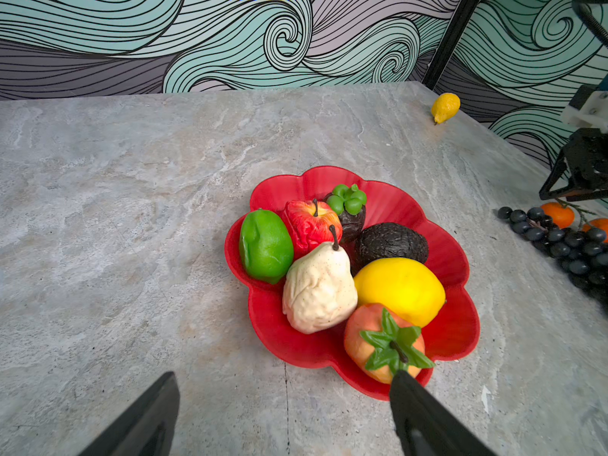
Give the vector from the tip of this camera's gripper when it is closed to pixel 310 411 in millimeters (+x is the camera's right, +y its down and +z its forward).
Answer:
(13, 93, 123)

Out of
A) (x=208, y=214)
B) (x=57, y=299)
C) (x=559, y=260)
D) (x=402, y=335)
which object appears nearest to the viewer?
(x=402, y=335)

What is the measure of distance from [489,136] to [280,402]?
0.70m

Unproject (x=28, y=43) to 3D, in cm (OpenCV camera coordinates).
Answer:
(-44.8, -28.1, 38.8)

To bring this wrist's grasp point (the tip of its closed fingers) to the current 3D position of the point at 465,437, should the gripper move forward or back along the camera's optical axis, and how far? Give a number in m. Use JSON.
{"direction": "back", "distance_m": 0.028}

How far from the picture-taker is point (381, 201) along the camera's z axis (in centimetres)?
35.4

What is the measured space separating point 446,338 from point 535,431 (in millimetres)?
114

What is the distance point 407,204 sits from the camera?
344 millimetres

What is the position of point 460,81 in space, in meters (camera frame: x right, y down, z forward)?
(0.436, -0.382, 0.765)

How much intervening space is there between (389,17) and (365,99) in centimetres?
19.6

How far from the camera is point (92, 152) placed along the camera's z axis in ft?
1.17

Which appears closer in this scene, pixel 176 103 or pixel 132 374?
pixel 132 374

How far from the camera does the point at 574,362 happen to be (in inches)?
11.78

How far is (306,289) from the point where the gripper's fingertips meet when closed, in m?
0.12

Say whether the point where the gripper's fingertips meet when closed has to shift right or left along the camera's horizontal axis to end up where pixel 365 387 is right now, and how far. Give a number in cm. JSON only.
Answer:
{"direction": "right", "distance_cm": 5.2}

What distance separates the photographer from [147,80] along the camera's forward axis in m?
0.50

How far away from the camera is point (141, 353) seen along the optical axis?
0.701 ft

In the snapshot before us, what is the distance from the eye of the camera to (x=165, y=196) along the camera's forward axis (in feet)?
1.09

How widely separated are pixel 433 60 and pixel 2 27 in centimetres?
96.0

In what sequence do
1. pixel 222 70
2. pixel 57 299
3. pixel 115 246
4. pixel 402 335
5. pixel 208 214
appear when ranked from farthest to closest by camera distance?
pixel 222 70 > pixel 208 214 > pixel 115 246 > pixel 57 299 > pixel 402 335

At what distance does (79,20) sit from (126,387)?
1.764 feet

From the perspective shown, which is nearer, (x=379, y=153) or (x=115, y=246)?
(x=115, y=246)

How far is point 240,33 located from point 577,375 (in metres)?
0.71

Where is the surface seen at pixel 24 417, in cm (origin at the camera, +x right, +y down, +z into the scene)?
(-21.0, 13.3, 17.2)

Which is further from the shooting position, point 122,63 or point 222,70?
point 222,70

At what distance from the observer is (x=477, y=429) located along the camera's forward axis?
235mm

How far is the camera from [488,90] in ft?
2.33
